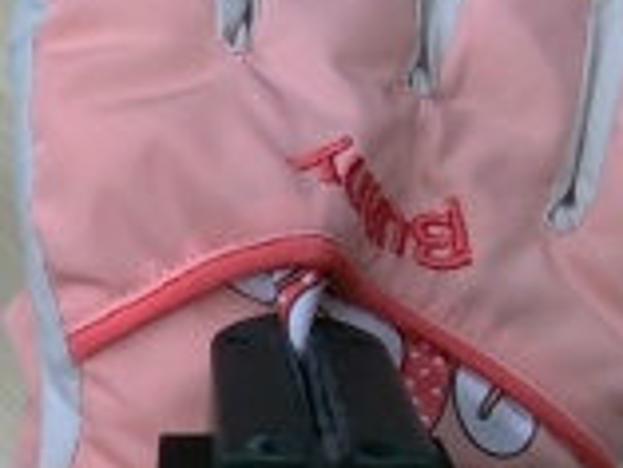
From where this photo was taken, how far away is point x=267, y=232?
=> 10 cm
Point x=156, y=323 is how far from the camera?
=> 10 cm
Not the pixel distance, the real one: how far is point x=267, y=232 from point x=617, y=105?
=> 5 cm
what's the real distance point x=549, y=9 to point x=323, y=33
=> 3 cm
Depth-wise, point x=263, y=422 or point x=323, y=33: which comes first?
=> point x=263, y=422
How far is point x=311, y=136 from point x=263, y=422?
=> 4 cm
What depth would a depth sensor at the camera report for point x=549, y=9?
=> 12 cm
